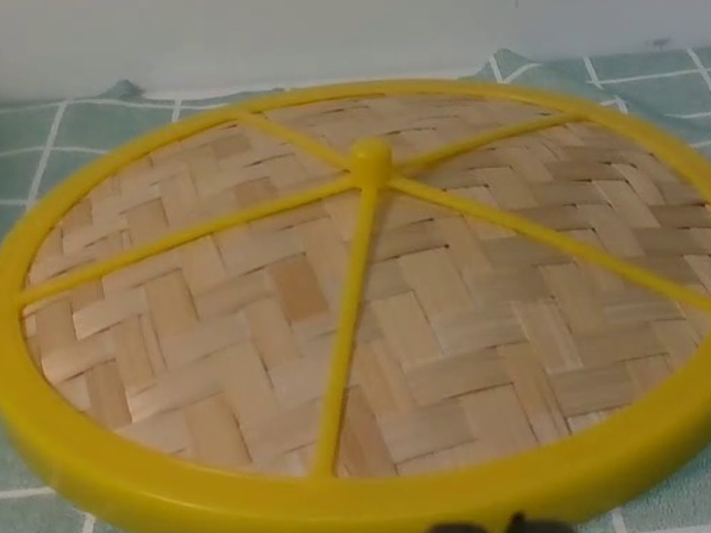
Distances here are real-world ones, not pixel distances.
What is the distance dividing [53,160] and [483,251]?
19.7 cm

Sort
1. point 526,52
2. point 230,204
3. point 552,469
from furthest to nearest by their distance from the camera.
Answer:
point 526,52
point 230,204
point 552,469

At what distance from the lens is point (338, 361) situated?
1.115 ft

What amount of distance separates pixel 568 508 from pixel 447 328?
0.07 meters

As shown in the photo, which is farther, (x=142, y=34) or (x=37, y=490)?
(x=142, y=34)

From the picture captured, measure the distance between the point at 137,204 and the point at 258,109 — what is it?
76 millimetres

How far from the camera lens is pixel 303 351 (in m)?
0.34

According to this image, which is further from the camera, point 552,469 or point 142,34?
point 142,34

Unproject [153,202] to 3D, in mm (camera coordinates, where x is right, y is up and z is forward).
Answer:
(-66, 21, 418)

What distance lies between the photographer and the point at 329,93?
0.49m

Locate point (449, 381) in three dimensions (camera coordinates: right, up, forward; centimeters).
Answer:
(2.5, -3.0, 33.2)

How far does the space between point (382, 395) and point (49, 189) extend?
0.20 m

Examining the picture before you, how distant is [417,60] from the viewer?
1.798 feet

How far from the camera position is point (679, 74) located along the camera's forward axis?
529 millimetres

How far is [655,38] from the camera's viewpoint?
547mm

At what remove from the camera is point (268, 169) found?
0.42m

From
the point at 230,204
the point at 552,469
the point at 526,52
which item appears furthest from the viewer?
the point at 526,52

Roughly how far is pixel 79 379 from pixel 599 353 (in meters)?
0.14

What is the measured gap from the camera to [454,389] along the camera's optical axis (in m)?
0.33

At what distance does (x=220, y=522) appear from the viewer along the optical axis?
0.30 meters

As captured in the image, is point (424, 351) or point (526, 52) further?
point (526, 52)

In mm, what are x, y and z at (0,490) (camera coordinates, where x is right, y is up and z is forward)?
(-93, -59, 340)
